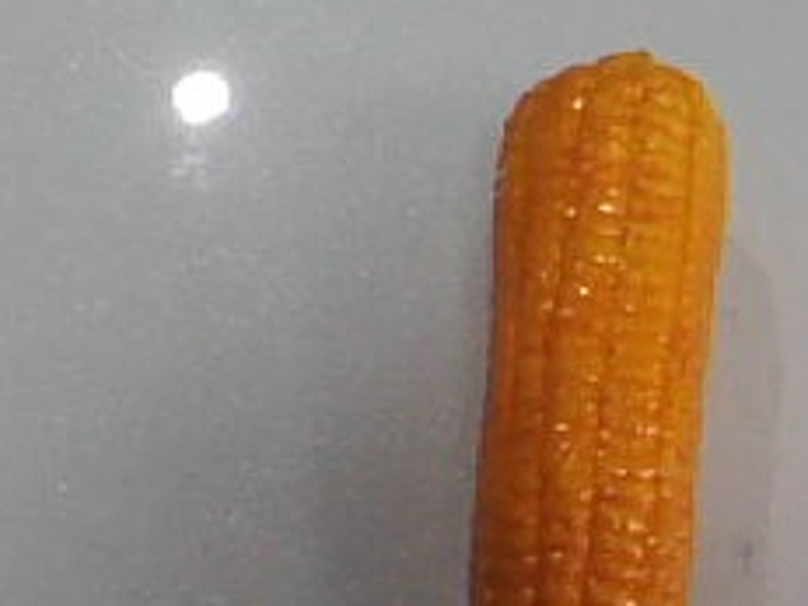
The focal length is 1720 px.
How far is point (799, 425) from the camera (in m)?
0.34
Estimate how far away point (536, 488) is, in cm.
29.3
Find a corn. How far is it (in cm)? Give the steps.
Pixel: (613, 145)
Endpoints: (484, 417), (701, 433)
Size in the image = √((701 − 484)² + (433 − 417)²) = 218 px
True size ≈ 3.8 cm
Distance = focal length × true size ÷ size in the image = 1720 × 3.8 ÷ 218 = 30.0 cm
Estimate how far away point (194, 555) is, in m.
0.34
